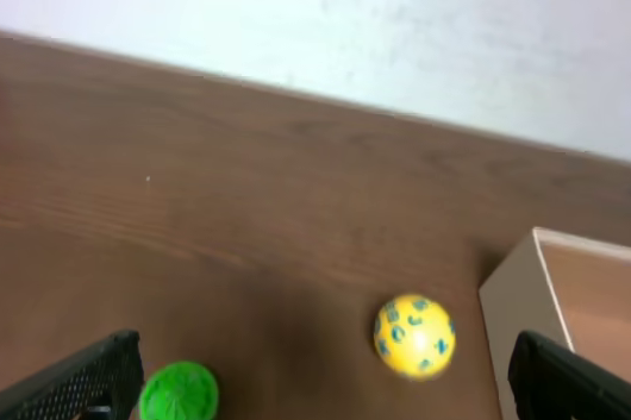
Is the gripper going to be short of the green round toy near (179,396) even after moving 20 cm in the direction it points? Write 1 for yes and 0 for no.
0
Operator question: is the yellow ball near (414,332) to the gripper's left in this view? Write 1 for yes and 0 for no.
0
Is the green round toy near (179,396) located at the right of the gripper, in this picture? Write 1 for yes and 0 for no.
0
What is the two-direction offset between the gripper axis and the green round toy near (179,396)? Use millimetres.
98 mm to the left; 158 mm down
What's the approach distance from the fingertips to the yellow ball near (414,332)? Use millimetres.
154 mm
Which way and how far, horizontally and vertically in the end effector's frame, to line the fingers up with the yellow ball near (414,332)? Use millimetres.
72 mm to the right; 138 mm down
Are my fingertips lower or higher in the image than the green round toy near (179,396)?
higher
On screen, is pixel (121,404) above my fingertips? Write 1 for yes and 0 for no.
0
